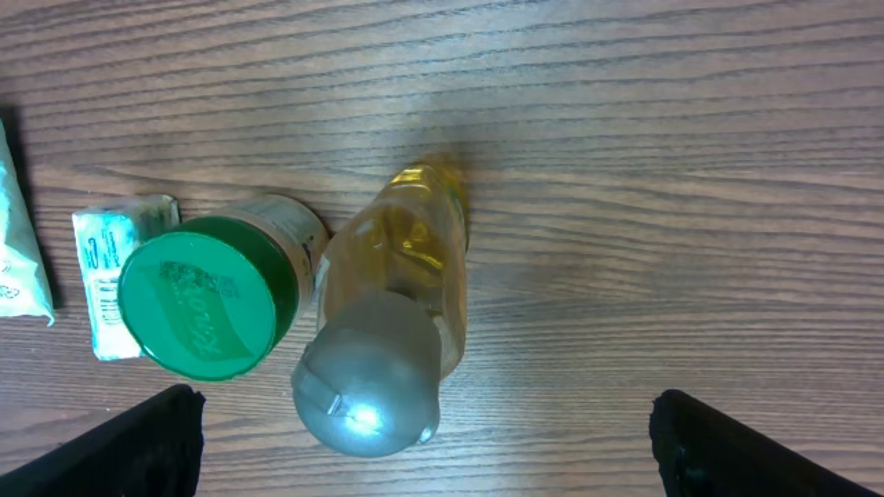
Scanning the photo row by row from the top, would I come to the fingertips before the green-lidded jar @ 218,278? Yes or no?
No
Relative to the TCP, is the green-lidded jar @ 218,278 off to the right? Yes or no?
No
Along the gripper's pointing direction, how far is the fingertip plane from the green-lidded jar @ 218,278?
3.1 in
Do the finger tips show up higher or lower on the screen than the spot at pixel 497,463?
Higher
